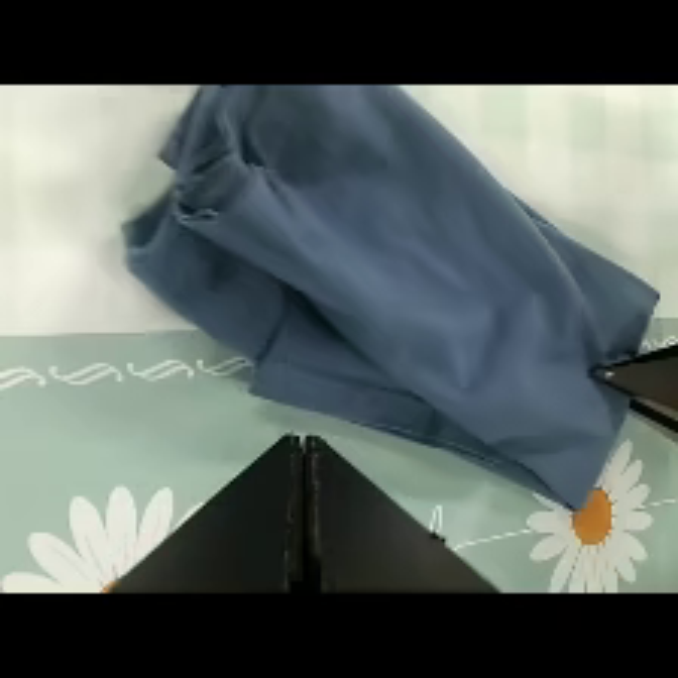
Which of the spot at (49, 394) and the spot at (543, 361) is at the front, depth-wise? spot at (49, 394)
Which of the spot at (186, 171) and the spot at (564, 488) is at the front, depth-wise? spot at (186, 171)
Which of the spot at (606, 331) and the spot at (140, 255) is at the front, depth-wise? spot at (140, 255)
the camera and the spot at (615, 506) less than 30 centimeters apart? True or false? false
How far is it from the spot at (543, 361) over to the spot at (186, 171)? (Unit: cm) 23.3
